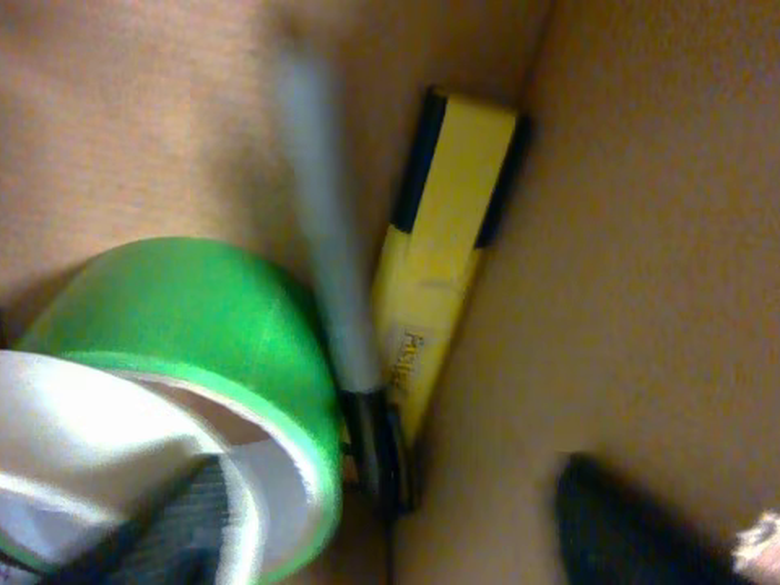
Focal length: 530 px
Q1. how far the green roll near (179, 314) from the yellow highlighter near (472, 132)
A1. about 7.3 cm

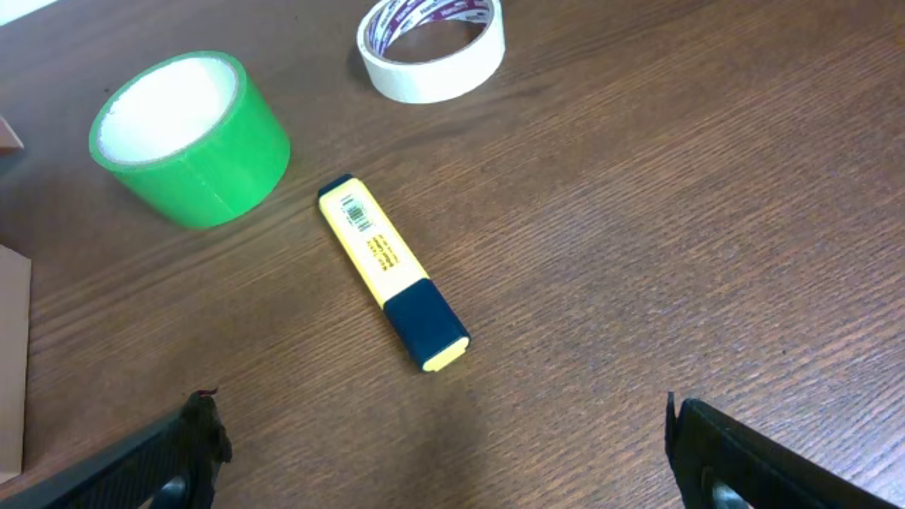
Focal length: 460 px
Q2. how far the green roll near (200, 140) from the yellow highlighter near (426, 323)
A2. about 14.3 cm

